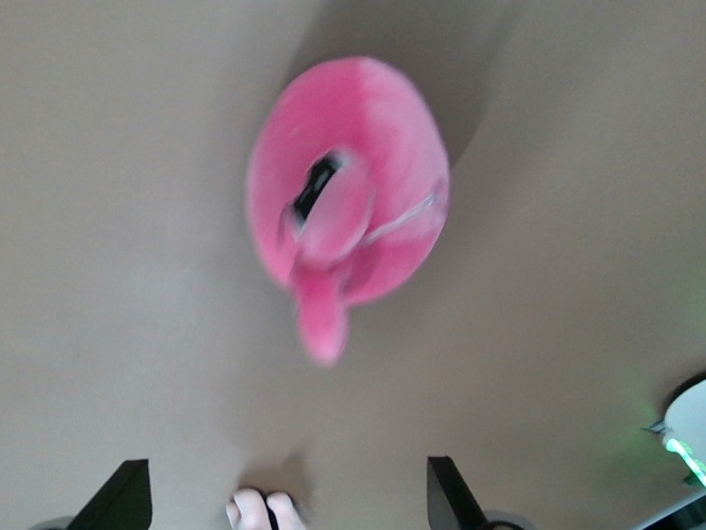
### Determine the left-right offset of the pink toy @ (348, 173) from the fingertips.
From here, 2.7 centimeters right.

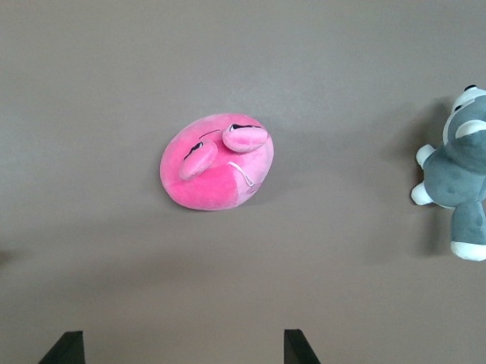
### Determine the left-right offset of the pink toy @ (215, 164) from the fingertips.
From here, 2.7 centimeters right.

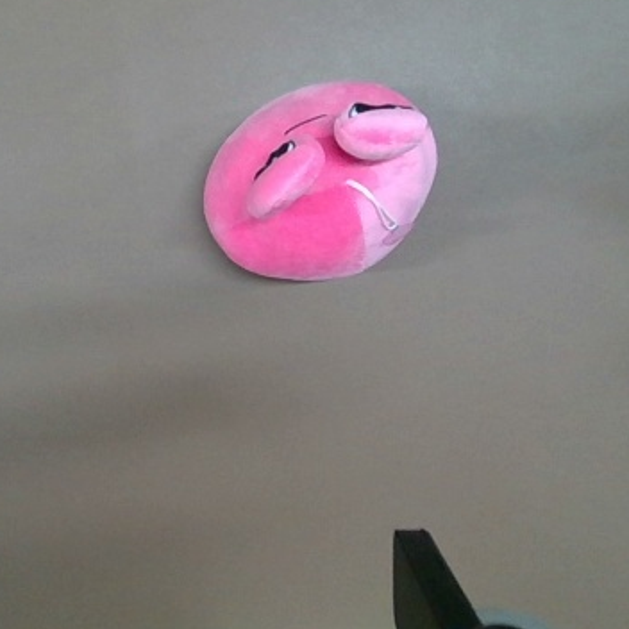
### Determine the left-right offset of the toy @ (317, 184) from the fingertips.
From here, 7.1 centimeters right.

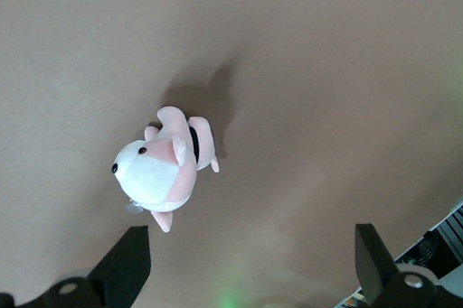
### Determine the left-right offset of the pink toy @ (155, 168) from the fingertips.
From here, 14.3 centimeters left.

